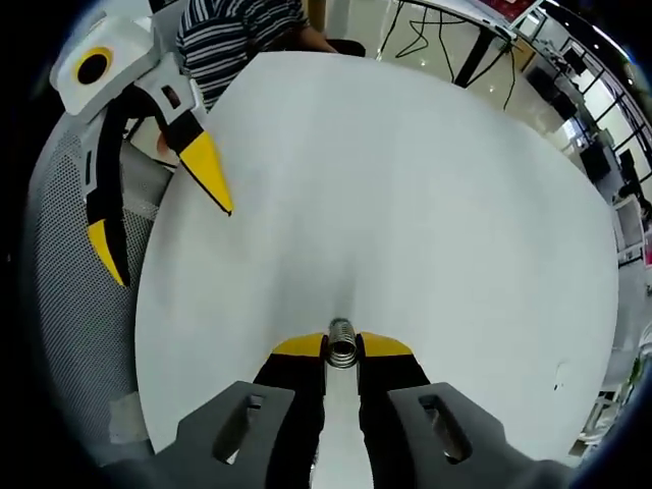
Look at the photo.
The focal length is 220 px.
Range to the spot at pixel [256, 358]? Looks like 0.145 metres.
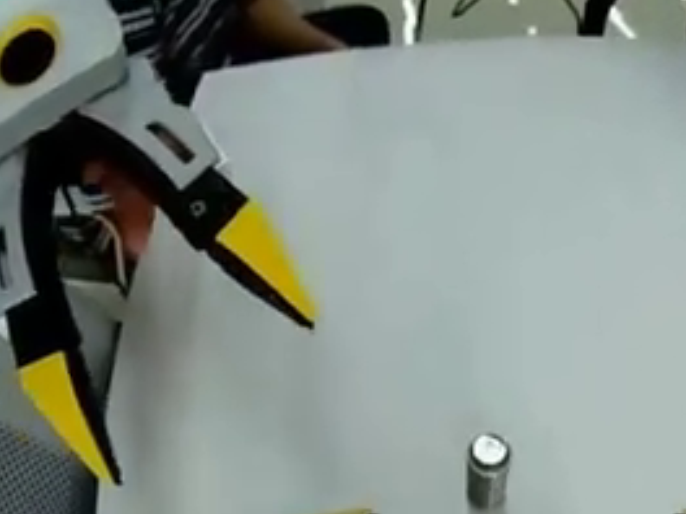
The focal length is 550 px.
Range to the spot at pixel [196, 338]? Looks like 0.299 metres.
